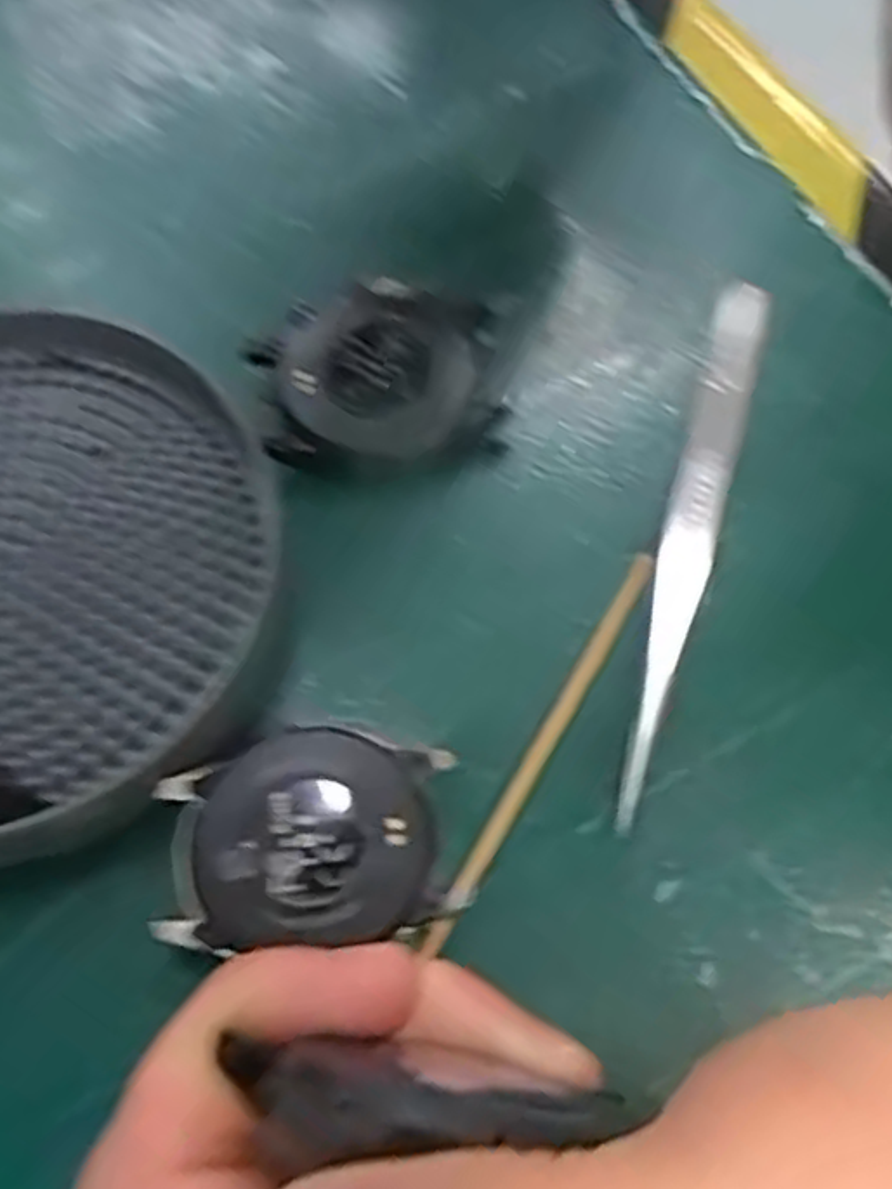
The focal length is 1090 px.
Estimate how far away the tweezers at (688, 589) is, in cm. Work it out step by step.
Edge pixels: (750, 285), (618, 834)
Actual size across the view: about 11.2 cm
Size in the image = sqrt((750 - 618)^2 + (834 - 285)^2) = 565 px
Depth = focal length * actual size / size in the image = 1090 * 11.2 / 565 = 21.6 cm
